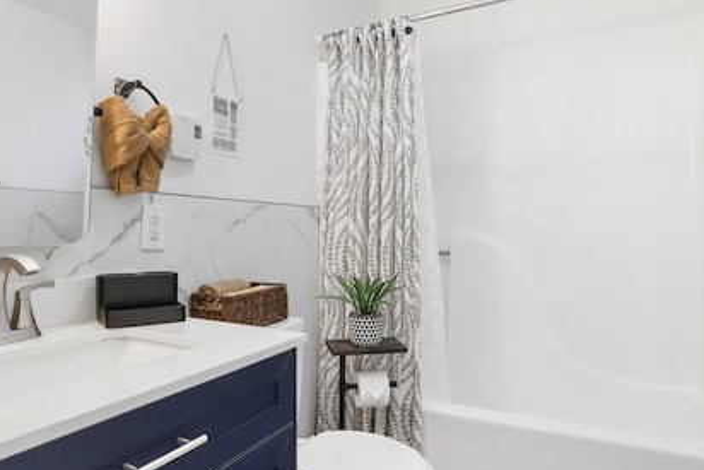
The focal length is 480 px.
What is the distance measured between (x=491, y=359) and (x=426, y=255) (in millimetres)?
873

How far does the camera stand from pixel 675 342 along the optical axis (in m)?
2.32

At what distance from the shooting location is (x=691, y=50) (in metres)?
2.33

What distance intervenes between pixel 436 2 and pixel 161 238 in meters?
2.18

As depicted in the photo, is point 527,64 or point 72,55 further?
point 527,64

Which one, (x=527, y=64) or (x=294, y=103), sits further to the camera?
(x=527, y=64)

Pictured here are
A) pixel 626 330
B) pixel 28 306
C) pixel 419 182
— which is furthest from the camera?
pixel 626 330

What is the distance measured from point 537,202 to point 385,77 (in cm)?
110

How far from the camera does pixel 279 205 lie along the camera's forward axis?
77.0 inches

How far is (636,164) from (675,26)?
25.7 inches

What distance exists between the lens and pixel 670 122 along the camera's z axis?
7.76ft

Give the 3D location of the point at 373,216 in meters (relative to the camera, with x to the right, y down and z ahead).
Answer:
(0.08, -0.08, 2.06)

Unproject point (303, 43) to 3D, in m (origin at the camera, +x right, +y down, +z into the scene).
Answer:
(-0.22, -0.85, 2.12)

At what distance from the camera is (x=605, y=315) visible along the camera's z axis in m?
2.44

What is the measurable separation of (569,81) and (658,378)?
148 centimetres

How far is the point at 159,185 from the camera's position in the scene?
53.5 inches

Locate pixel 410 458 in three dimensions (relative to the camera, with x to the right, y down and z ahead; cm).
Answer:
(16, 65, 142)

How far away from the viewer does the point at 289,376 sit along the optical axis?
43.6 inches

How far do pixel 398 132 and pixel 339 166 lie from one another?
0.30 metres

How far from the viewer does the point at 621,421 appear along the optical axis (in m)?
2.33

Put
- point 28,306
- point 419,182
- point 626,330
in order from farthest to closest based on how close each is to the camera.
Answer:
point 626,330 > point 419,182 > point 28,306

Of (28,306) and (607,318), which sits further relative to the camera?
(607,318)

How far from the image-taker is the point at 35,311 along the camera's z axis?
3.51 ft
